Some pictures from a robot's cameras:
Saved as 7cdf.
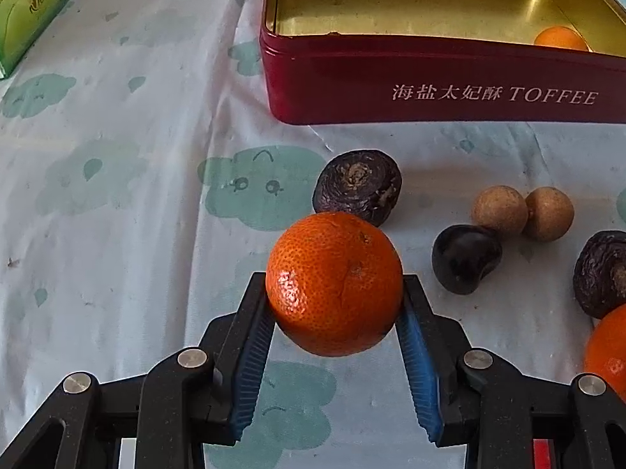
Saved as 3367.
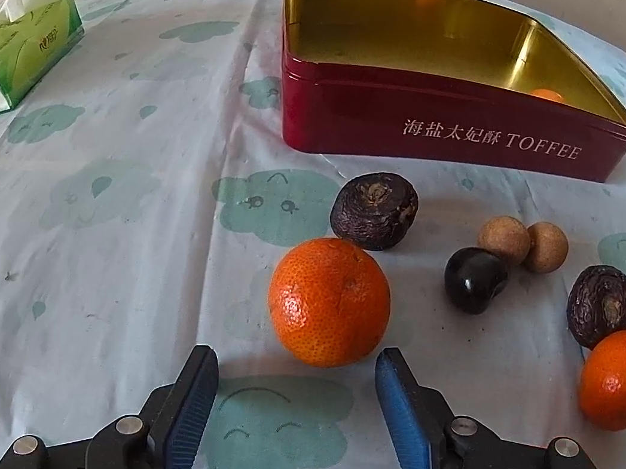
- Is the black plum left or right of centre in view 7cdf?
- Right.
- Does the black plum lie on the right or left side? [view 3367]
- Right.
